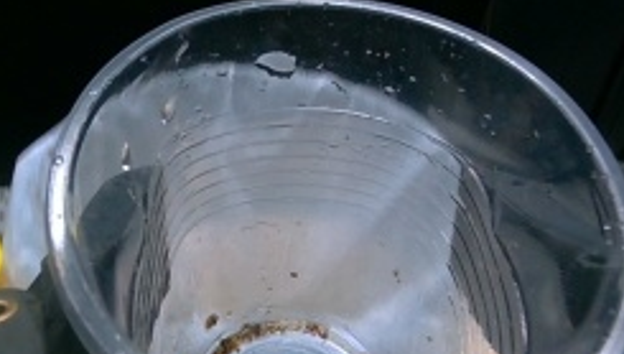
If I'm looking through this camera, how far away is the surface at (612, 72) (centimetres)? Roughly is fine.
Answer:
Approx. 158 centimetres.
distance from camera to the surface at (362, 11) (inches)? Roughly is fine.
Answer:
Approx. 5 inches.
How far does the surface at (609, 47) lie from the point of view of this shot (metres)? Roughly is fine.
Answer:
Approx. 1.54 metres.
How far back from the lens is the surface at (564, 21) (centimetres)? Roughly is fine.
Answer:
Approx. 156 centimetres.
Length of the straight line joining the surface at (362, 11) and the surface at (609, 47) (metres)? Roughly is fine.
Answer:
Approx. 1.65 metres.
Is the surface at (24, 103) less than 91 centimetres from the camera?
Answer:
No.
